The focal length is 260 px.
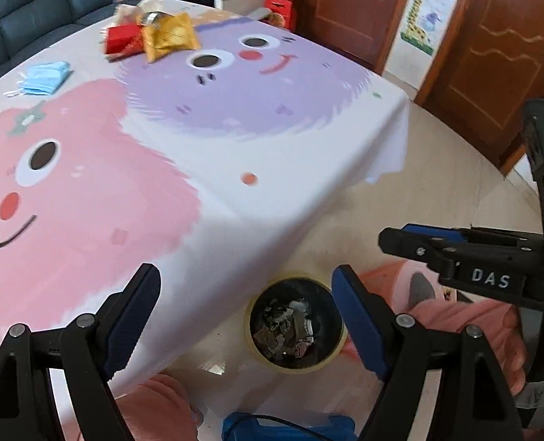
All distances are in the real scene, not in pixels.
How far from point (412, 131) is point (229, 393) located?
1681 mm

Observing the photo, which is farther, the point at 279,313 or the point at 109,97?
the point at 279,313

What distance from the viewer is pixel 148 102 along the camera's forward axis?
26.0cm

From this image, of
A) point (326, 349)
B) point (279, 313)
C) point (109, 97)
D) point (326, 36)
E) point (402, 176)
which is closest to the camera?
point (109, 97)

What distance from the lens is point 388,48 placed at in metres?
1.523

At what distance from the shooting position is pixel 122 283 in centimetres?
16.9

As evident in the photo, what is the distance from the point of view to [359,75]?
34.9 centimetres

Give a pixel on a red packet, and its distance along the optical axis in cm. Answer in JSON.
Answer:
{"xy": [119, 39], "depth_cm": 27.6}

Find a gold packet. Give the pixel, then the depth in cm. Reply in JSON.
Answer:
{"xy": [168, 34], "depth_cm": 29.8}

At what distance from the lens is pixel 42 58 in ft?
1.046

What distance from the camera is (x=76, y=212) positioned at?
0.611 feet

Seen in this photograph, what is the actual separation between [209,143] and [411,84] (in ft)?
6.634

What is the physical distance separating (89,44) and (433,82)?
80.38 inches

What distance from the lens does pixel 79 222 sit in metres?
0.183

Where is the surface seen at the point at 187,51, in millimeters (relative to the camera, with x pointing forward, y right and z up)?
(328, -124, 255)

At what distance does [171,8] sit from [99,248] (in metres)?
0.599

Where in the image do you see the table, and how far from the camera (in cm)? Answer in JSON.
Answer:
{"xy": [211, 147], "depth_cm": 23.8}

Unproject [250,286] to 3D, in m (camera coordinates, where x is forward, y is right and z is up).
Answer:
(0.221, -0.017, -0.056)

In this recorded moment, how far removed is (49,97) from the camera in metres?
0.253

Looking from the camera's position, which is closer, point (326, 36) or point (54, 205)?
point (54, 205)
